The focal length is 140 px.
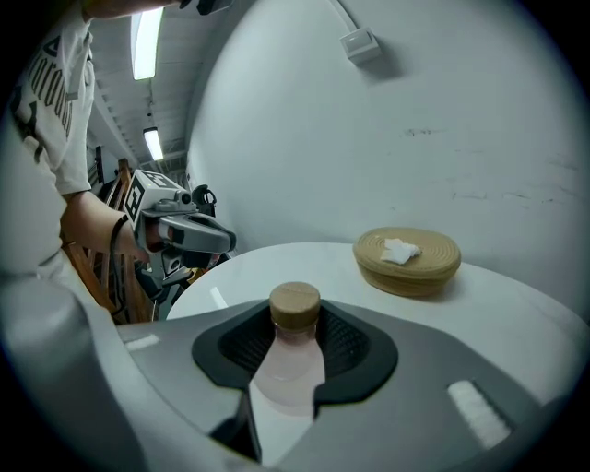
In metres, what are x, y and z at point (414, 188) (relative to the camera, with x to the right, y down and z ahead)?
(0.309, -0.110, 0.288)

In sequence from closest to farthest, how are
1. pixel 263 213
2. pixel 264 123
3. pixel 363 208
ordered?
pixel 363 208 → pixel 264 123 → pixel 263 213

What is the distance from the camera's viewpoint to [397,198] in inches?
12.95

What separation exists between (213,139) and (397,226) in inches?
60.12

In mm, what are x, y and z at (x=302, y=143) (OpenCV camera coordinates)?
(28, -327, 470)

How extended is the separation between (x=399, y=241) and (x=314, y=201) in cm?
35.9

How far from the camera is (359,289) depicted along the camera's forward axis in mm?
286

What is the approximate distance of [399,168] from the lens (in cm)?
29.5

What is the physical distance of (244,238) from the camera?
1.310 metres

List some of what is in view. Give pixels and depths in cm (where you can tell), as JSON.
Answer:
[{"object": "small bottle", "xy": [288, 373]}, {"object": "shallow woven basket", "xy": [407, 261], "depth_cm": 20.1}]

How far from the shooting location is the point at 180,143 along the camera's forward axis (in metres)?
2.408

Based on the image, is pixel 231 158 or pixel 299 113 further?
pixel 231 158

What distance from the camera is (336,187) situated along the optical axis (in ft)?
1.492

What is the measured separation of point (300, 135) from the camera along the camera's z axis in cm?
45.9

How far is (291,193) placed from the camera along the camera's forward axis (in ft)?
2.021

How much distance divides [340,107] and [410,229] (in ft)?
1.294

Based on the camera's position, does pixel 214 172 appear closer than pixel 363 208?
No

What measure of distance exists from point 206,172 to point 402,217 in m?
1.994
